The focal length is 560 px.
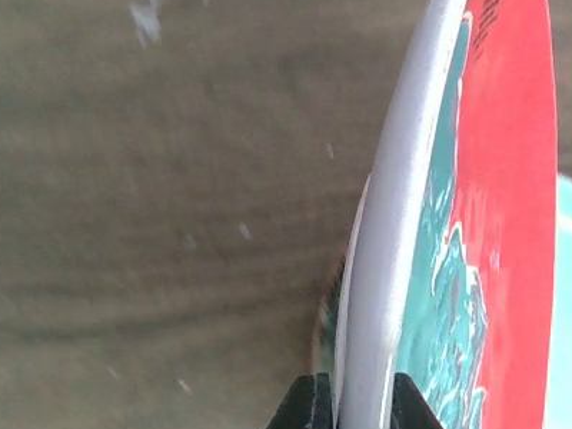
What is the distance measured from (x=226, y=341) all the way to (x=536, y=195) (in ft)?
0.483

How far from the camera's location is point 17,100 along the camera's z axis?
0.872ft

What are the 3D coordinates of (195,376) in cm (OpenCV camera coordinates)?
(-3.9, 7.0, 25.0)

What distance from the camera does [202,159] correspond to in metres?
0.272

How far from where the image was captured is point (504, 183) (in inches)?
7.93

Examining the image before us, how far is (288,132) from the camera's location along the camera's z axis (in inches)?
11.11

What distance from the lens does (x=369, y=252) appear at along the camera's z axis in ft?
0.273

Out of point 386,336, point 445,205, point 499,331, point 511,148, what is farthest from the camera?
point 499,331

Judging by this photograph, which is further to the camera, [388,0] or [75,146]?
[388,0]

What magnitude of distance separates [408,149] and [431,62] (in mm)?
17

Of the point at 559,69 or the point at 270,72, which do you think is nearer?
the point at 270,72

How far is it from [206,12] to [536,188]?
0.607 feet

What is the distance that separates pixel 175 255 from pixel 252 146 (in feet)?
0.209

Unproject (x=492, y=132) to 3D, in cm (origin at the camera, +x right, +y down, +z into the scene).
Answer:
(7.2, -2.9, 18.9)

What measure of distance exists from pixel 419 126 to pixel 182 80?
0.212m

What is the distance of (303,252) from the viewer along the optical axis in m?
0.270

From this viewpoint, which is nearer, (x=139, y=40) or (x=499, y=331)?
(x=499, y=331)

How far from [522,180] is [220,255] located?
137mm

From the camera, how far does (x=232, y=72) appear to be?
0.935 feet

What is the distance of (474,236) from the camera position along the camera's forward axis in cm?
18.9

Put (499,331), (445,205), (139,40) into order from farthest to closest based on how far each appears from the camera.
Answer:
(139,40)
(499,331)
(445,205)

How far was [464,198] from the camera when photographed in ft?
0.586

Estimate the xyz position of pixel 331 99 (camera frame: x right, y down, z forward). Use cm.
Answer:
(2.4, -6.0, 29.0)
